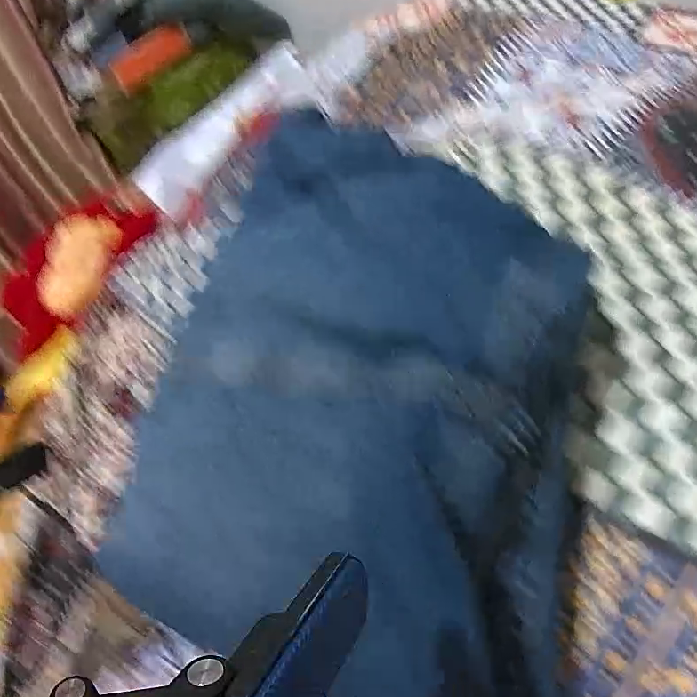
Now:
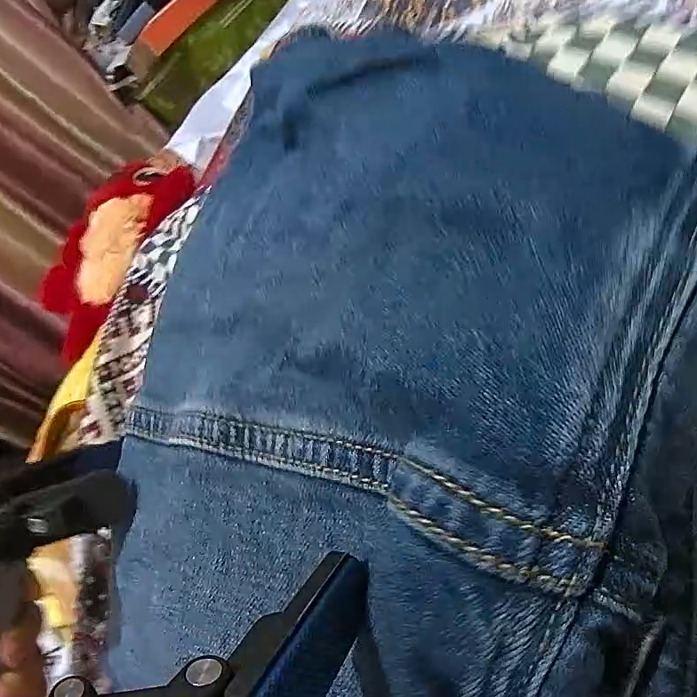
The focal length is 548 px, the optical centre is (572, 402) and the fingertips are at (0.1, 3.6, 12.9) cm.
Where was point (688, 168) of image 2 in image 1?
[560, 247]
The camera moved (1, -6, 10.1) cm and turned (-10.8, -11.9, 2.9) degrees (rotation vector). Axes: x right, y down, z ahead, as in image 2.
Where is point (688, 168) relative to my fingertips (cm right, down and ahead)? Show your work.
In image 1: (560, 247)
Lens distortion: too large to triangulate
Estimated depth: about 12.1 cm
Right of the camera: about 2.8 cm
Down from the camera: about -5.6 cm
From the fingertips = (right, down, depth) - fingertips = (2.8, -5.6, 12.1) - (0.1, 3.6, 12.9) = (2.7, -9.2, -0.8) cm
Is that point where the fingertips would close? no
